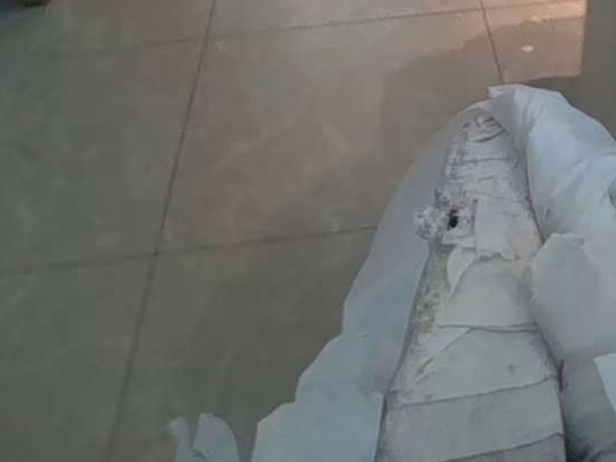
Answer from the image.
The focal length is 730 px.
Q: depth of the spot at pixel x=443, y=59
Tell me briefly.
A: Close to 144 centimetres.
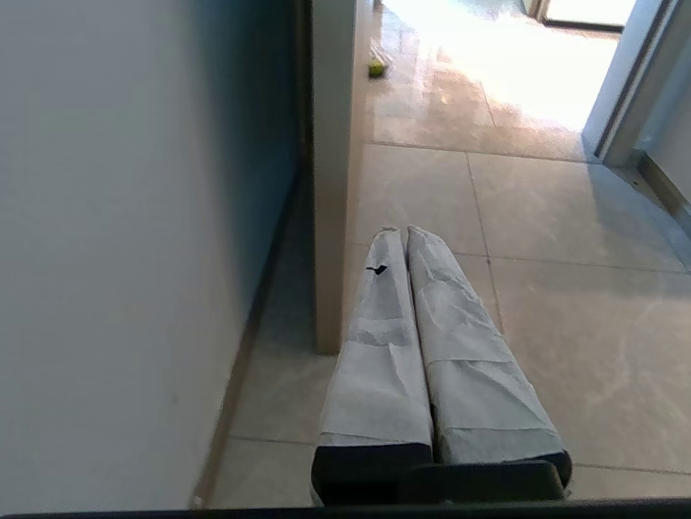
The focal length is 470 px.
Q: depth of the floor at x=585, y=347
Tell me briefly.
A: Close to 111 centimetres.
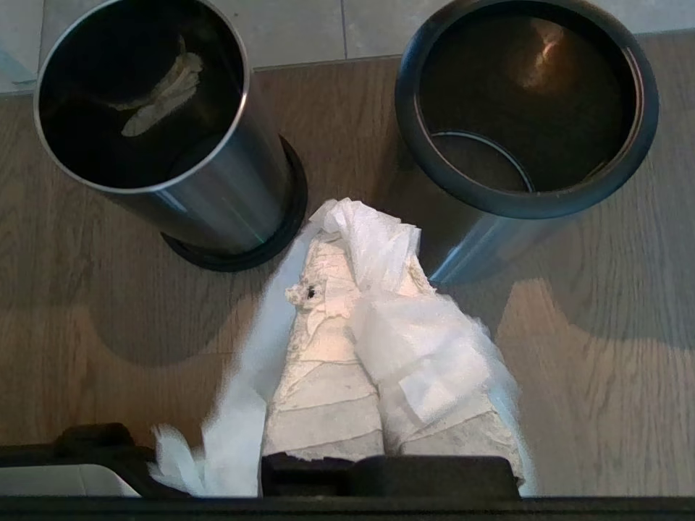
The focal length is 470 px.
Q: depth of the pale scrap at x=160, y=95
Tell me briefly.
A: Close to 53 centimetres.
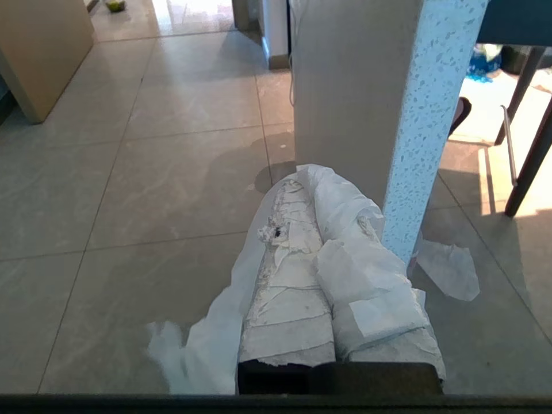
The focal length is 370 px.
Q: depth of the spot at pixel x=163, y=68
Tell me briefly.
A: Close to 211 centimetres.
